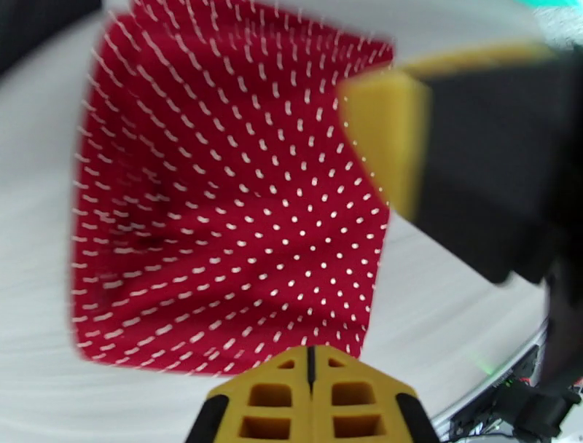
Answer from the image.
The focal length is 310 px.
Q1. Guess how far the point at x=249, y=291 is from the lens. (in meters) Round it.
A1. 0.19 meters.

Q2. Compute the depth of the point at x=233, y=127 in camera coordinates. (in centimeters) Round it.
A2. 18 centimeters.

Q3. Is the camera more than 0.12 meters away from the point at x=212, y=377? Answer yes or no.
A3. Yes.

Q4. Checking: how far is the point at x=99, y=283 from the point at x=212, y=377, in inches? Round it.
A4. 4 inches.

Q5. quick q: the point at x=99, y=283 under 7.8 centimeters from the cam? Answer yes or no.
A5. No.

